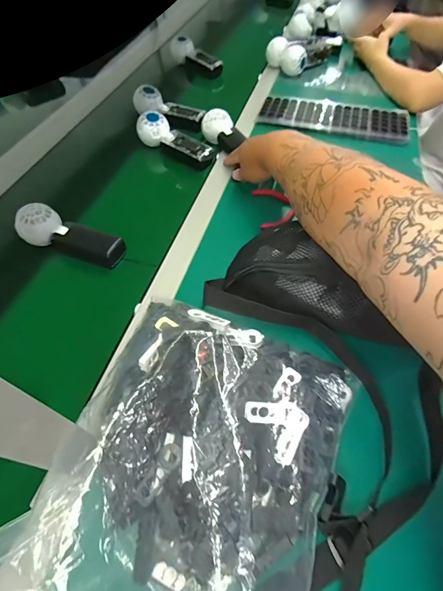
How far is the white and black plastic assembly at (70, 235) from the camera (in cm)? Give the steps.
Opposite edges: (15, 213), (121, 259)
True size ≈ 17.7 cm
Apparent size = √((121 − 15)² + (259 − 213)²) = 116 px
Focal length ≈ 320 px
Depth = focal length × true size / apparent size = 320 × 17.7 / 116 = 48.8 cm
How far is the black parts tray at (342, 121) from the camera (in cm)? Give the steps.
Opposite edges: (261, 108), (409, 128)
True size ≈ 33.2 cm
Apparent size = √((409 − 261)² + (128 − 108)²) = 149 px
Depth = focal length × true size / apparent size = 320 × 33.2 / 149 = 71.3 cm
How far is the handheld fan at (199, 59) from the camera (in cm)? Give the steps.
Opposite edges: (171, 40), (220, 75)
True size ≈ 16.5 cm
Apparent size = √((220 − 171)² + (75 − 40)²) = 60 px
Depth = focal length × true size / apparent size = 320 × 16.5 / 60 = 88.0 cm
